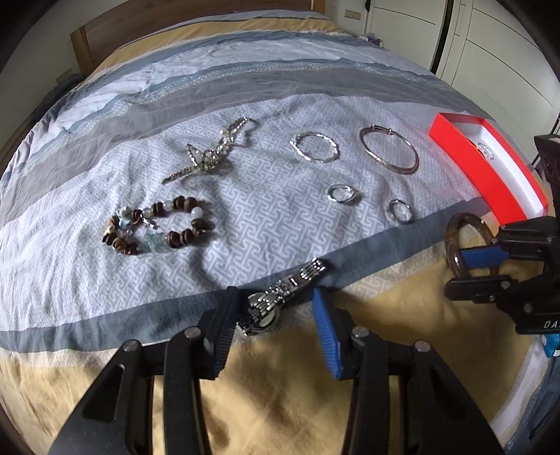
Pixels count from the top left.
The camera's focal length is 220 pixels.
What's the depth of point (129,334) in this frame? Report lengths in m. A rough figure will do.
0.10
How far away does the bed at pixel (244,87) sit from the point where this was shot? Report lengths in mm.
240
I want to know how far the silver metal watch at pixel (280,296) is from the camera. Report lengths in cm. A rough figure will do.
11
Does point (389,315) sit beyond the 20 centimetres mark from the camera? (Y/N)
N
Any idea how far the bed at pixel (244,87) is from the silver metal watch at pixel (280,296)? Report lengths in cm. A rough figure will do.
27
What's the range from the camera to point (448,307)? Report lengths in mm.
103
